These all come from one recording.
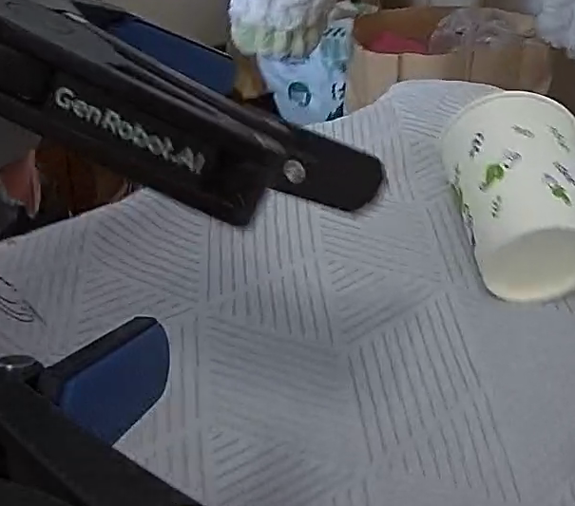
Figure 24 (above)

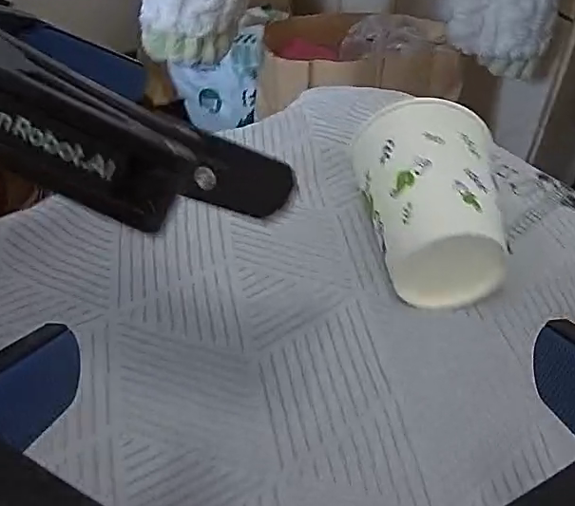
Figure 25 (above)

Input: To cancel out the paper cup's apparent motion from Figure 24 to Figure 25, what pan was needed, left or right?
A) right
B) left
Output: B)
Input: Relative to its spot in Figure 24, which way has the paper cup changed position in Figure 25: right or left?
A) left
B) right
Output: A)
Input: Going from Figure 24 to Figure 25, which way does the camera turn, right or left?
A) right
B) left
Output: A)
